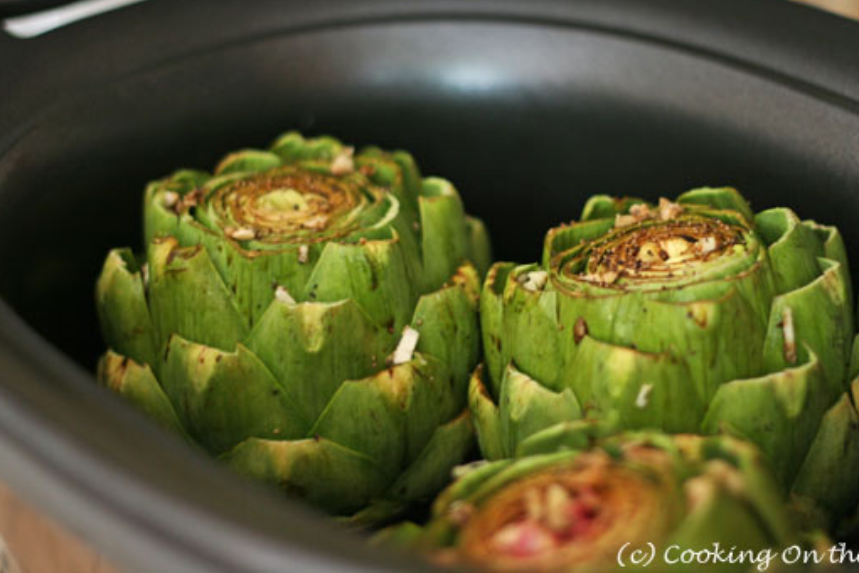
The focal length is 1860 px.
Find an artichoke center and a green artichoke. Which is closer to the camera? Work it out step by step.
Artichoke center: at (558, 518), depth ≈ 37.8 cm
Green artichoke: at (696, 341), depth ≈ 45.1 cm
Compare the depths: 37.8 < 45.1
Closer to the camera: artichoke center
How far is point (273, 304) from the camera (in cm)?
49.4
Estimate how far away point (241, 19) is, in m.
0.597
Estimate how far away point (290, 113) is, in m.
0.595
